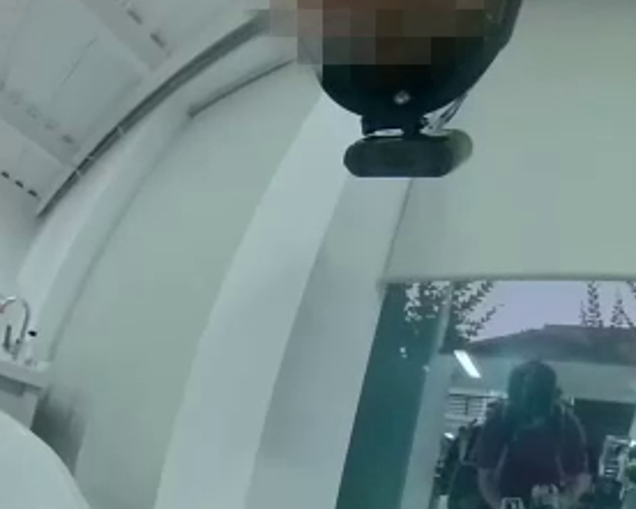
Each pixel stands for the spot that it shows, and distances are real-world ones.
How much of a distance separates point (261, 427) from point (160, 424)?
556 mm

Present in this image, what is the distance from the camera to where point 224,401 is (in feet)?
1.55

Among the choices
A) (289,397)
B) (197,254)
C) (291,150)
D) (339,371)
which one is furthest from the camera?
(197,254)

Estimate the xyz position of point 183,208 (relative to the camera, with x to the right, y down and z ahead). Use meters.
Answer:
(-0.522, -0.191, 1.463)

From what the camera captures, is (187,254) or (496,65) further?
(187,254)

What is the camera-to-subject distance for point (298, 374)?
470 mm

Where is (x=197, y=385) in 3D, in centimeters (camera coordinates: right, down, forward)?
(-19.4, 18.7, 52.9)

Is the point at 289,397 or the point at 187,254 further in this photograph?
the point at 187,254

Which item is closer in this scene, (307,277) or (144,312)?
(307,277)

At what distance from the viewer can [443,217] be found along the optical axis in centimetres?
64.3

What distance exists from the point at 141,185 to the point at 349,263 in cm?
193.5

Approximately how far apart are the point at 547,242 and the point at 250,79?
2.04 meters

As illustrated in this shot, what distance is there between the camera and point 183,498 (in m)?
0.43

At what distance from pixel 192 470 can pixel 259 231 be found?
0.40 metres

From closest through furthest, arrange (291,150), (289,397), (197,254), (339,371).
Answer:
1. (289,397)
2. (339,371)
3. (291,150)
4. (197,254)

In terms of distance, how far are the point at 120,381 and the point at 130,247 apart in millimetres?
732

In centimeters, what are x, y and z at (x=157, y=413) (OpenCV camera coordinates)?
(-42.8, 36.6, 84.5)

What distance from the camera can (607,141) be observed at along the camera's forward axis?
1.782 ft

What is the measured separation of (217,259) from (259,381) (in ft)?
2.12

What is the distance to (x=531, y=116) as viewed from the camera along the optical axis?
695mm

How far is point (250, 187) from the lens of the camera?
119.5cm

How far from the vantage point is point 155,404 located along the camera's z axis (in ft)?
2.86

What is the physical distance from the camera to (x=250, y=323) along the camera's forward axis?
1.739 feet
